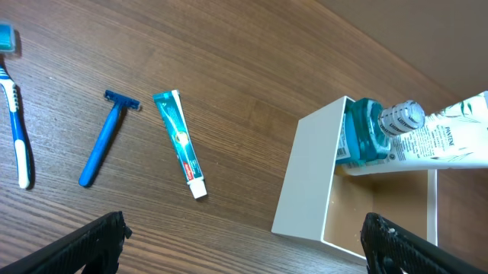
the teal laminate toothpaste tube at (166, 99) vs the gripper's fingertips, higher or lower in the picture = higher
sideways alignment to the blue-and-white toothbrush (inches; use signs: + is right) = -9.4
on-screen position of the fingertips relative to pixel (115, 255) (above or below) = above
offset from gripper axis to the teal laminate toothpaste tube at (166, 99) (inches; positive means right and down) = (-4.0, 0.9)
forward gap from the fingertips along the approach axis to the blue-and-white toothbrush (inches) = 6.8
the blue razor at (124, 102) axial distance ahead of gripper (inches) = 8.4
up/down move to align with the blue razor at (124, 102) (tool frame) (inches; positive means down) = 0.8
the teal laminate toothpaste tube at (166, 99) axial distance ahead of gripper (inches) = 9.3
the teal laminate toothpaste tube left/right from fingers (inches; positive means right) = -4.0
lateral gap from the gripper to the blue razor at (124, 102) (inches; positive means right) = -5.7
